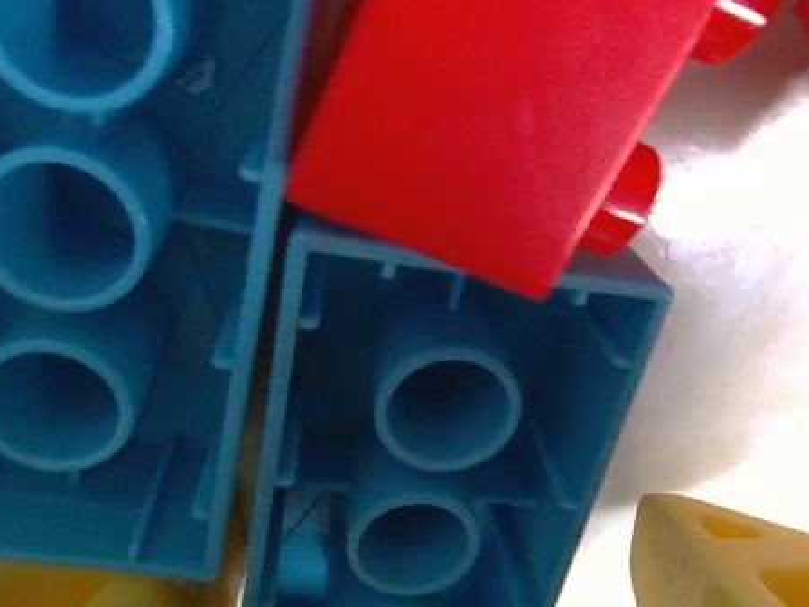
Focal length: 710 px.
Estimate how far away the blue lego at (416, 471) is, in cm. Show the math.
True span ≈ 3.1 cm
Edge pixels: (261, 455), (595, 491)
Apparent span = √((595 - 261)² + (491 - 455)²) = 336 px
Depth = focal length × true span / apparent span = 710 × 3.1 / 336 = 6.6 cm
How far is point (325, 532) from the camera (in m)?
0.089
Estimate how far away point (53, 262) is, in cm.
6.0
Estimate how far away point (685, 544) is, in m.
0.075
